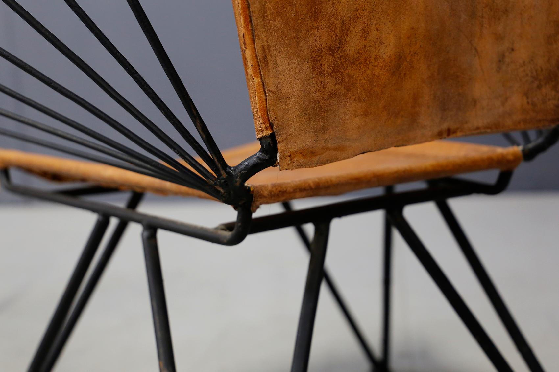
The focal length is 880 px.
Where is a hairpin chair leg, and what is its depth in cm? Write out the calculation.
Position in the image: (339, 298)
Opposite edges: (284, 203), (378, 367)
Size in pixels = sqrt((378 - 284)**2 + (367 - 203)**2) = 189 px
Real size ~ 34.8 cm
Distance = focal length * real size / size in pixels = 880 * 34.8 / 189 = 162.0 cm
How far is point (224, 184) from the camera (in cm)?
102.6
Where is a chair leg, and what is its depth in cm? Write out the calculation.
Position in the image: (385, 286)
Opposite edges: (385, 368), (389, 186)
Size in pixels = sqrt((389 - 385)**2 + (368 - 186)**2) = 182 px
Real size ~ 34.2 cm
Distance = focal length * real size / size in pixels = 880 * 34.2 / 182 = 165.4 cm
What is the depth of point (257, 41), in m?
0.957
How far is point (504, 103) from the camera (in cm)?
113.7
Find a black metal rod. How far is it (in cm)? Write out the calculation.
Position in the image: (376, 203)
Opposite edges: (222, 227), (508, 180)
Size in pixels = sqrt((508 - 222)**2 + (227 - 180)**2) = 290 px
Real size ~ 39.5 cm
Distance = focal length * real size / size in pixels = 880 * 39.5 / 290 = 119.9 cm
